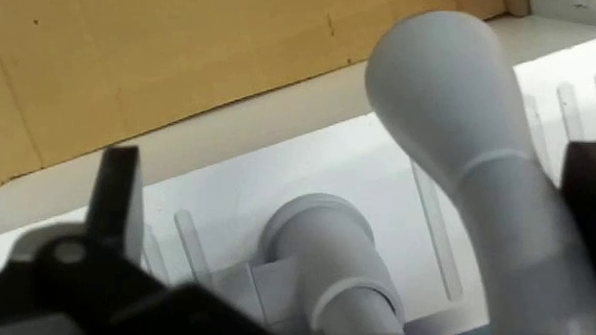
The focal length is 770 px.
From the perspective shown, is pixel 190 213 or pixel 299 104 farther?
pixel 299 104

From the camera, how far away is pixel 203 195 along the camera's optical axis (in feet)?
1.14

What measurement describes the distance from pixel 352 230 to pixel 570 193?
17.6cm

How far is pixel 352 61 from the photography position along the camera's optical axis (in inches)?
17.34

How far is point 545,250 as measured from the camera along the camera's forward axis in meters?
0.15

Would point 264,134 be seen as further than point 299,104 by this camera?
No

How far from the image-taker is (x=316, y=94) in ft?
1.33

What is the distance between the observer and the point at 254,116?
1.312ft

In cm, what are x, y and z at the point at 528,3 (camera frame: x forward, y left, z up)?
(44.4, -13.0, 9.4)

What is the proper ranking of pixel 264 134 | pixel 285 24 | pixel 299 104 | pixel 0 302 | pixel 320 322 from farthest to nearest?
pixel 285 24
pixel 299 104
pixel 264 134
pixel 320 322
pixel 0 302

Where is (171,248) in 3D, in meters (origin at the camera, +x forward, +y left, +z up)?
(0.351, 0.058, -0.037)

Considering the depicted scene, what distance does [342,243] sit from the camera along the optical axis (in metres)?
0.32

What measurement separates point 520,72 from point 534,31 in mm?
61

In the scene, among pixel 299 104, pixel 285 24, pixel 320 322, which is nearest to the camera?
pixel 320 322

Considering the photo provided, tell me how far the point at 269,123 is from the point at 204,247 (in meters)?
0.07

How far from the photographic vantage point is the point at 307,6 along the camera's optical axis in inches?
16.74

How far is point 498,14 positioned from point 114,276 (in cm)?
38.5

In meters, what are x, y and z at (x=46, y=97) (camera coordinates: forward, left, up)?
(0.414, 0.140, 0.038)

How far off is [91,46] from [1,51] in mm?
49

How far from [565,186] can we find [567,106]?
0.700ft

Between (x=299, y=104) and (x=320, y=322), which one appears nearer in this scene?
(x=320, y=322)

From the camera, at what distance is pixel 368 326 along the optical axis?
282 millimetres

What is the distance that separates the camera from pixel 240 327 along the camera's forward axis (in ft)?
0.30
